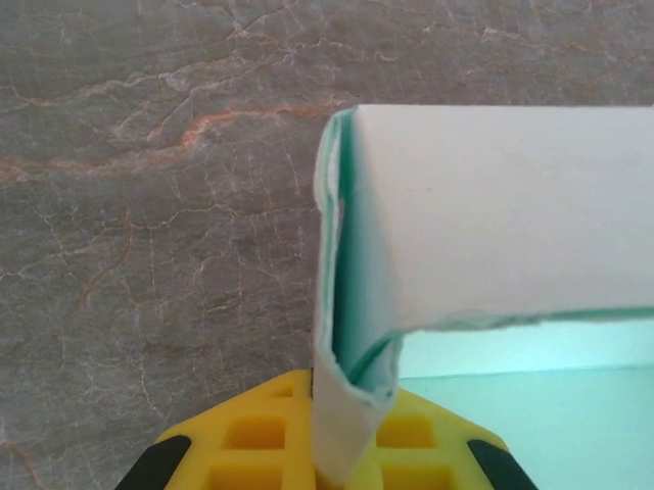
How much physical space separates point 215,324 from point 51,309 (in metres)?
0.062

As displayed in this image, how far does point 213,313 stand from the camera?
0.173m

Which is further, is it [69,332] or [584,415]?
[69,332]

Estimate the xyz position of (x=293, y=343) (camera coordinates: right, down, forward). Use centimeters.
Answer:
(-1.3, 4.4, 18.2)

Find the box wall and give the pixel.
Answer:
[491,204]

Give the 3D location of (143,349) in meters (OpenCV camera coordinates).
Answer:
(-0.072, 0.042, 0.161)

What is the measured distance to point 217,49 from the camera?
202mm

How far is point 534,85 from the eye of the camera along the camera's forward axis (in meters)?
0.282

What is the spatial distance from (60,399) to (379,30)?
0.818 ft

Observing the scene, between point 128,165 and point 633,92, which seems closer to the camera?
point 128,165

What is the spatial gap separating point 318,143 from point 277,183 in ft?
0.108

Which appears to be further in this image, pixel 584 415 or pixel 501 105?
pixel 501 105

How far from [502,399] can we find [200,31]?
21.2cm

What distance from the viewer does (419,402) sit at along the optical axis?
0.245 feet

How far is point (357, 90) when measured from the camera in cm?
22.7

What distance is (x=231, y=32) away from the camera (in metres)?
0.208

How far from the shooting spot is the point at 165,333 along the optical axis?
165 millimetres

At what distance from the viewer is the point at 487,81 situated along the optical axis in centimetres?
26.6
